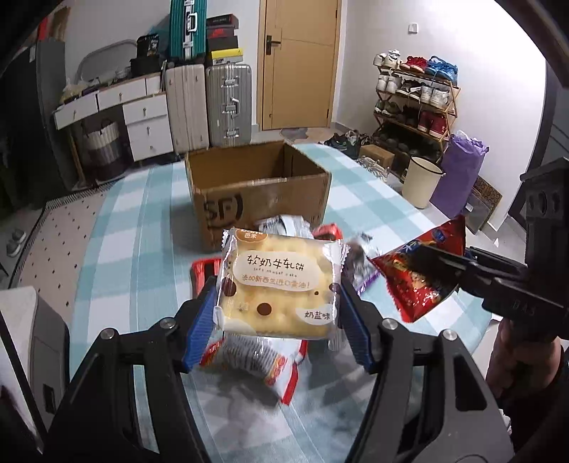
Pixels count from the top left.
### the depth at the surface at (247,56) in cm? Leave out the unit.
208.4

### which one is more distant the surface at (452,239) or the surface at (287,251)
surface at (452,239)

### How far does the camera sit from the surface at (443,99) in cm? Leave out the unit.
119.6

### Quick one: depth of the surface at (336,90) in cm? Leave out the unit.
285.6

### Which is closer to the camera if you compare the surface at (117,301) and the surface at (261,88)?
surface at (117,301)

